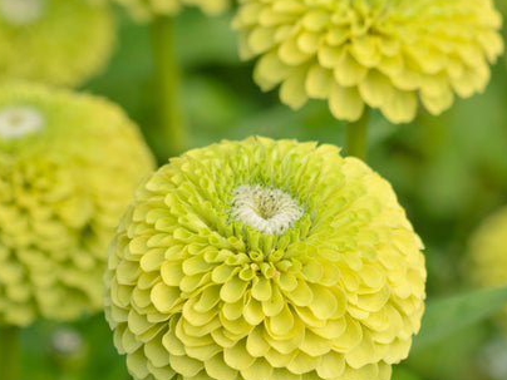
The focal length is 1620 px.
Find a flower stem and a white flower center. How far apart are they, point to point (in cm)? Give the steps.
Flower stem: pixel (168, 85), depth ≈ 62.9 cm
White flower center: pixel (265, 208), depth ≈ 41.7 cm
Difference in the image plane ≈ 6.0 cm
Depth difference = 62.9 − 41.7 = 21.2 cm
Straight-line distance = √(difference in the image plane² + depth difference²) = √(6.0² + 21.2²) = 22.0 cm
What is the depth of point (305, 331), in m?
0.40
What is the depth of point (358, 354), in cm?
40.4
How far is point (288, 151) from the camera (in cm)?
43.4
